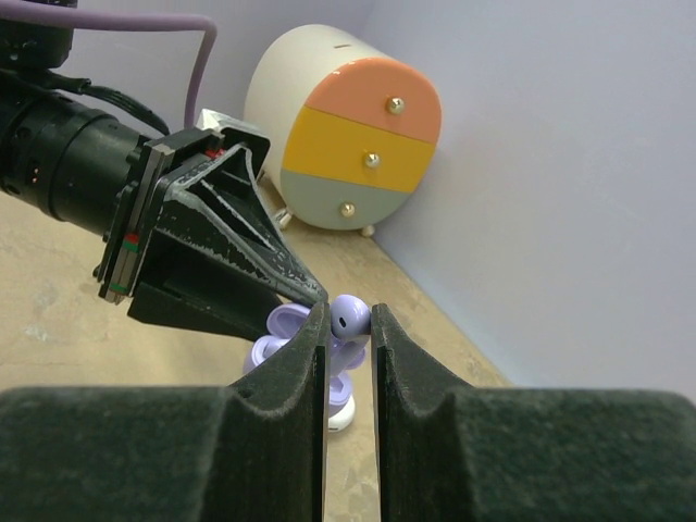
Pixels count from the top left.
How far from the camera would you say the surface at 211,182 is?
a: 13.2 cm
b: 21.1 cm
b: 21.1 cm

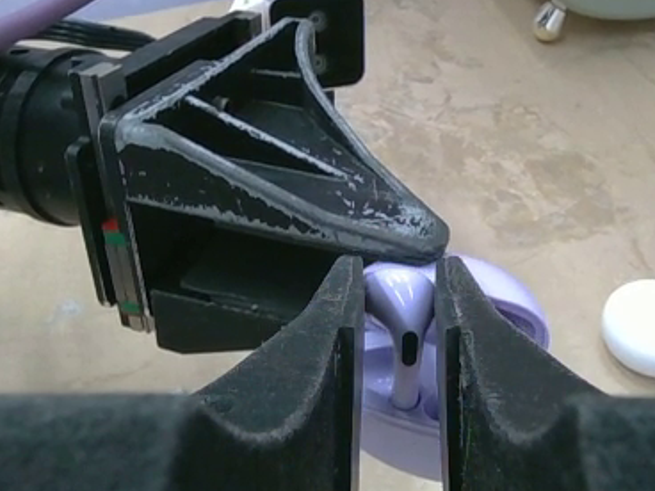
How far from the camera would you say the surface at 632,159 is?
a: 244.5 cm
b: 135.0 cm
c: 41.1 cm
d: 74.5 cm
c: 41.1 cm

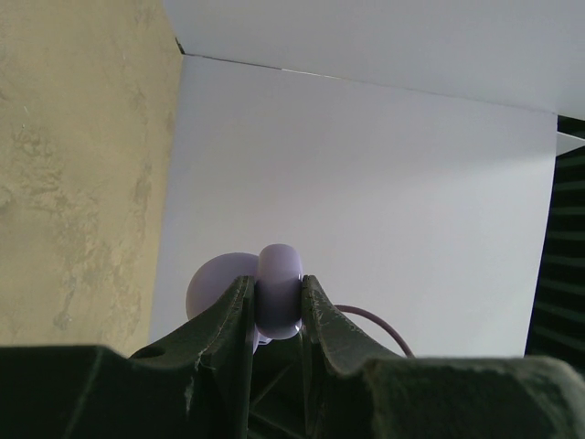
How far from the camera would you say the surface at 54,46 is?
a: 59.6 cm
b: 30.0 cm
b: 30.0 cm

